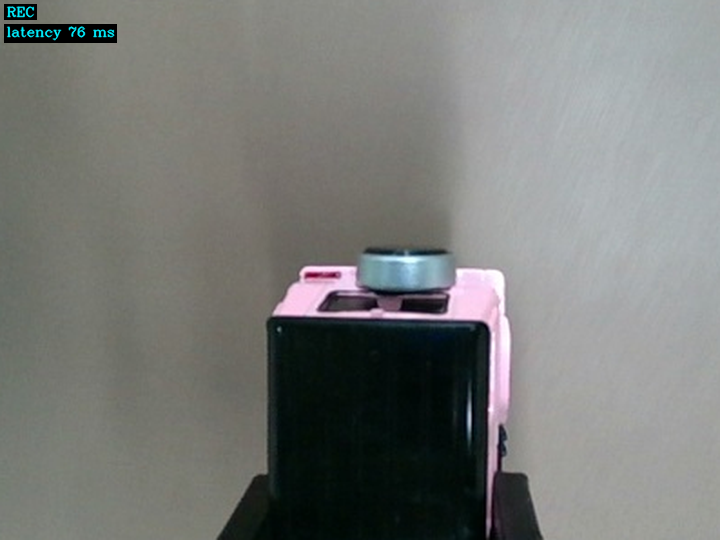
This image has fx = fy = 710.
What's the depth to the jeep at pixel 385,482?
About 0.13 m.
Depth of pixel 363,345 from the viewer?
Looks like 0.12 m.
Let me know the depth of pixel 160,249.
Around 0.22 m.
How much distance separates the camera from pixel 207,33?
0.21 m, roughly.
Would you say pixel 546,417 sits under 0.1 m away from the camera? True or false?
False.
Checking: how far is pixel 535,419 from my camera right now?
That's 0.22 m.
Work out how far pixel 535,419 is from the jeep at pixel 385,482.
My estimate is 0.10 m.
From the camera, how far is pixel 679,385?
About 0.21 m.
